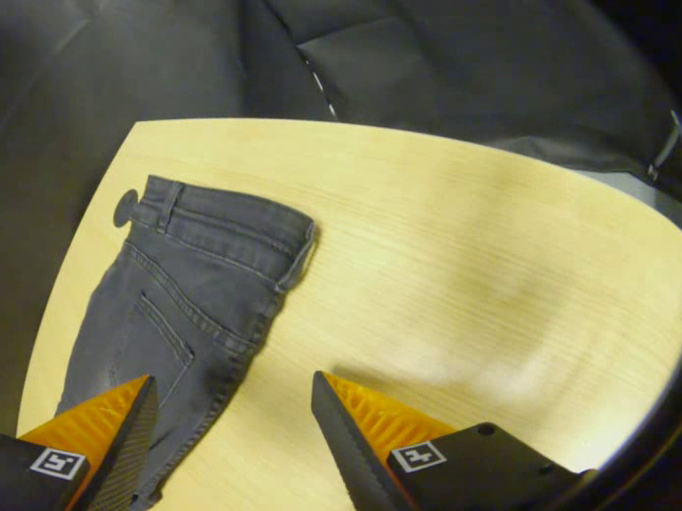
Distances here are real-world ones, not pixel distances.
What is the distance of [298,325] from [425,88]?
77.1 cm

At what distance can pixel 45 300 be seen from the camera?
369mm

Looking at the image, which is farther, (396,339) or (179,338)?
(179,338)

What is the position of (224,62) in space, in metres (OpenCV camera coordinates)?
(-0.177, -0.405, 0.450)

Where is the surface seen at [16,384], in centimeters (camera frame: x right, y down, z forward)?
(-61.2, 32.1, 32.5)

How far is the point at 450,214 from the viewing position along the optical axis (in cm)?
17.8

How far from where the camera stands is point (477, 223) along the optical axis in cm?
17.0

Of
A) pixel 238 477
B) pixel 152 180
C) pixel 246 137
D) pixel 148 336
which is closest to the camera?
pixel 238 477

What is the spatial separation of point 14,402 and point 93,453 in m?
0.709

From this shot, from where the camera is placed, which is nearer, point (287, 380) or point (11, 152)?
point (287, 380)

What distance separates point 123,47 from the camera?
32.1 cm

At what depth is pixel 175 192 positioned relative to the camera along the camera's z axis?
223 mm

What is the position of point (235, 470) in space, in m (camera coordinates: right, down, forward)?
(-0.056, 0.170, 0.164)

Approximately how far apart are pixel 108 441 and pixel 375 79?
0.849 m

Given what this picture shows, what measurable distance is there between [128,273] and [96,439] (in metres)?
0.219

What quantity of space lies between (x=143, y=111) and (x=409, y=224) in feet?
1.700

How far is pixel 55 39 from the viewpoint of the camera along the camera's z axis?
8.53 inches

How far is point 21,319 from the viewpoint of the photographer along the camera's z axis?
1.066ft

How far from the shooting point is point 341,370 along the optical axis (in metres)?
0.171

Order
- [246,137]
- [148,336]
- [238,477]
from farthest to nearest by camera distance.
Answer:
[246,137] → [148,336] → [238,477]

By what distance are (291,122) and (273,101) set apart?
41.8cm

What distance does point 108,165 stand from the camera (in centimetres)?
41.5
